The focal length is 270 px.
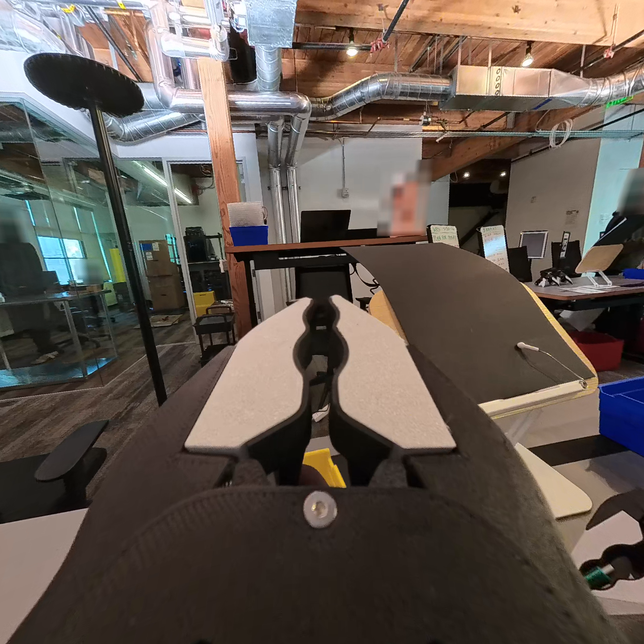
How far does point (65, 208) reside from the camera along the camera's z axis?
3.361 m

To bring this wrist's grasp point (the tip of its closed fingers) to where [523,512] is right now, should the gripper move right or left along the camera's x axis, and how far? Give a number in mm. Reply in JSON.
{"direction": "right", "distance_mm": 38}

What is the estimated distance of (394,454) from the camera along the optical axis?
6.2 centimetres

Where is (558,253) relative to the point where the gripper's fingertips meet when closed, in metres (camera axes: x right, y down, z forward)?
(2.800, -0.800, 3.050)

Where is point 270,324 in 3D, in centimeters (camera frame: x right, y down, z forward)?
(-2.0, 0.1, 10.5)

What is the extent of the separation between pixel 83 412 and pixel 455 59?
546.7cm

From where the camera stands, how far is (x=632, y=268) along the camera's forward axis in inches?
102.50

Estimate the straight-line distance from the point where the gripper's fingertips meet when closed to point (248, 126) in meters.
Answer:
4.212

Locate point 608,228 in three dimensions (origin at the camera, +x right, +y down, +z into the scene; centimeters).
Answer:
(225.9, -73.8, 212.7)

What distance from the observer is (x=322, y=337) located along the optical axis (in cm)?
192.3

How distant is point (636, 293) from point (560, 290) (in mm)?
635

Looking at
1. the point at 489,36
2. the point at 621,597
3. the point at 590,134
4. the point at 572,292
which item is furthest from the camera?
the point at 590,134

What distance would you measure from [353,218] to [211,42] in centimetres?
293.1

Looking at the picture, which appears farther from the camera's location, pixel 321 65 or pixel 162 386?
pixel 321 65

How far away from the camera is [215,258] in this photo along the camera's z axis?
3782 mm

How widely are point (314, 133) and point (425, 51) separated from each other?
1568 millimetres

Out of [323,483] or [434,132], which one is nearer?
[323,483]

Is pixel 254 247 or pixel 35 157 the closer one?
pixel 254 247

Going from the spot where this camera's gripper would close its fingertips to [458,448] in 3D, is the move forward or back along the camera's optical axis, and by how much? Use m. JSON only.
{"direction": "back", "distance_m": 0.080}

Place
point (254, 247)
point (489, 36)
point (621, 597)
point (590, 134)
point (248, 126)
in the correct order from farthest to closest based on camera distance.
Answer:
point (590, 134) → point (248, 126) → point (489, 36) → point (254, 247) → point (621, 597)

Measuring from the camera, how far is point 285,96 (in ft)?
8.140

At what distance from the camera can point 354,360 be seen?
0.288ft

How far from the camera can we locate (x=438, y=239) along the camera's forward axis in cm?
151.5

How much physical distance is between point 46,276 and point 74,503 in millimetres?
3854

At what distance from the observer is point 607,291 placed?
1992 millimetres

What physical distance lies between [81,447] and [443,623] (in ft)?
3.600

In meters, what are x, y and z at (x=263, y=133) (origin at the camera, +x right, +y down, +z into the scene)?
(-0.819, -2.624, 3.758)
